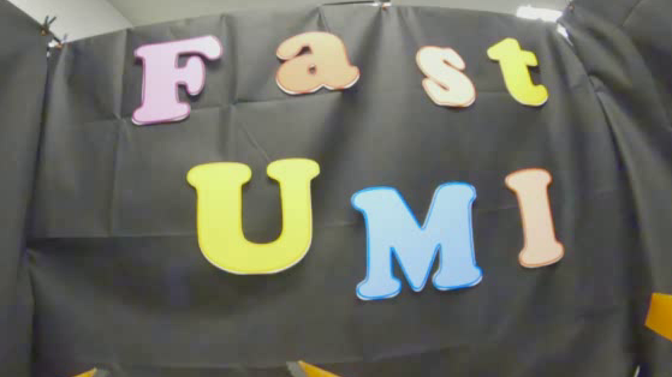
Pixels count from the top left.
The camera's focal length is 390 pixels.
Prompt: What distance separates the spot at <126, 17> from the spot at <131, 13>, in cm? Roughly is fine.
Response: Roughly 7 centimeters.

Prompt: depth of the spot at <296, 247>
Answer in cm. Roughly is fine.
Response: Somewhere near 82 centimeters.

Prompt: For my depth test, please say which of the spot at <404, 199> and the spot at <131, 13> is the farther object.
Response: My answer is the spot at <131, 13>.

